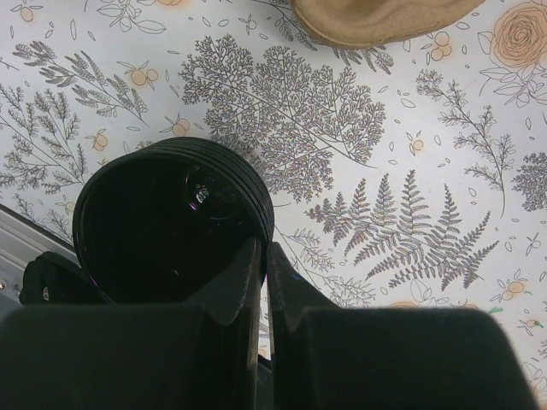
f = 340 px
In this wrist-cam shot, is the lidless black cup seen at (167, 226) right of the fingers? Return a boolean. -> False
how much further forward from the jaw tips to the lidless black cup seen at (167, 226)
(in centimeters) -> 4.1 centimeters.
